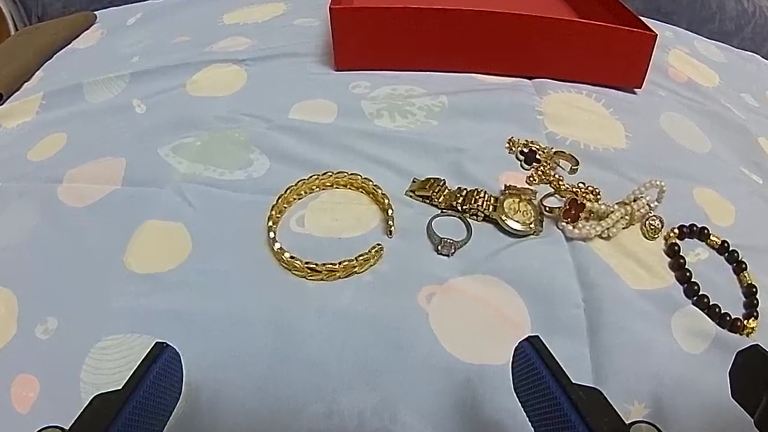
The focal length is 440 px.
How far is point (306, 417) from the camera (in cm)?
13.9
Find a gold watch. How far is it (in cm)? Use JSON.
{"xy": [514, 210], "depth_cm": 19.2}
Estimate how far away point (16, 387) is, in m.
0.141
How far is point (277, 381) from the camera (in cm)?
14.8
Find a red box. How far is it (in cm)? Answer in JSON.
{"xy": [416, 29], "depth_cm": 26.4}
